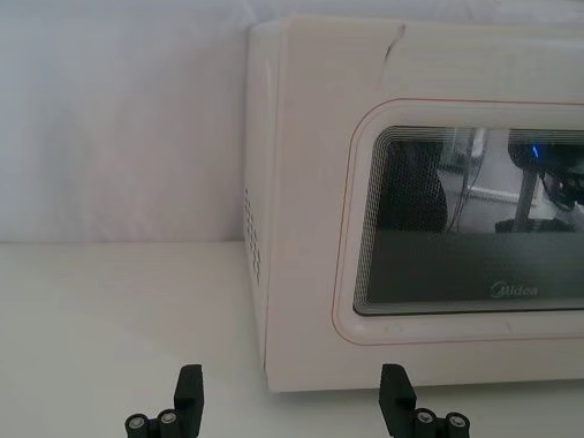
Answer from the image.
The surface at x=440, y=30 and the bare table located at x=65, y=326 are 372 mm apart.
Depth comparison of the bare table located at x=65, y=326 and the surface at x=462, y=92: the farther is the bare table located at x=65, y=326.
The z-distance from the camera to the surface at x=539, y=193 is 299 mm.
Between the surface at x=93, y=142 and the surface at x=440, y=30, the object deeper in the scene is the surface at x=93, y=142.
